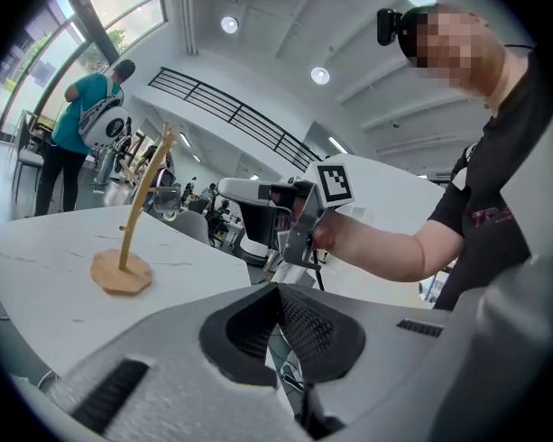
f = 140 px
Say whether the spot at <191, 296> sits closer to the lens than the spot at <367, 136> does. Yes or no?
Yes.
Camera-wise, the spot at <170, 275> or the spot at <376, 172>, which is closer?
The spot at <170, 275>.
What's the 3D distance the spot at <191, 296> to the spot at <170, 275> (metres)?
Approximately 0.10 m.
Camera-to-spot at <235, 111> range (metres)?
Approximately 3.12 m.
How far into the scene is the spot at <154, 262>, counting from the camera (metres)?
Approximately 0.33 m.
